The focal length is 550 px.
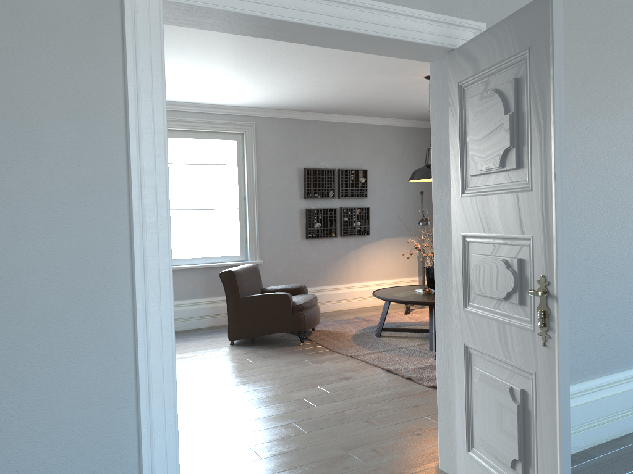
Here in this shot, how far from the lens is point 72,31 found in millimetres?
1758

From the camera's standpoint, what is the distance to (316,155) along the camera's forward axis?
7.54 meters

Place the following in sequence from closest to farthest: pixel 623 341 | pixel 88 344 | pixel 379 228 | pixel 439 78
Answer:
pixel 88 344 → pixel 439 78 → pixel 623 341 → pixel 379 228

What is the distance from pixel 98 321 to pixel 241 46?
3277 mm

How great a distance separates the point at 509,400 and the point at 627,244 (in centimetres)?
160

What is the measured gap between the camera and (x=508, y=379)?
223 cm

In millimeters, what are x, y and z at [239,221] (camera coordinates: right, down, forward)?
(-988, -149, 7038)

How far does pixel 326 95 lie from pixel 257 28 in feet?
14.1

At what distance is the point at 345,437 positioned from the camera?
128 inches

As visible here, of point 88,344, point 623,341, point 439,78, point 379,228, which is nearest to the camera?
point 88,344

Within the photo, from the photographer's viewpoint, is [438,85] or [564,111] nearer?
[564,111]

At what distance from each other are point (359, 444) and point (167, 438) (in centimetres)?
154

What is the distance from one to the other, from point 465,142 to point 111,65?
1520 mm

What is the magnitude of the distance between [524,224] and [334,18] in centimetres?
111

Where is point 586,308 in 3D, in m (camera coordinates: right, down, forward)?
(1.50, 0.42, 3.04)

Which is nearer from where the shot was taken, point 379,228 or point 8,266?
point 8,266

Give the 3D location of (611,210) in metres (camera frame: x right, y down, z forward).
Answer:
(1.69, -0.13, 3.14)

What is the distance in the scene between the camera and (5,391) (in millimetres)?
1676

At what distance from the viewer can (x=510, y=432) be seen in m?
2.18

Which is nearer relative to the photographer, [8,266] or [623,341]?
[8,266]

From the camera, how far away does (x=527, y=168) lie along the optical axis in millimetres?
2056

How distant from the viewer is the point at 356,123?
784cm

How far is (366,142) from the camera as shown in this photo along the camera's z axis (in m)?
7.94
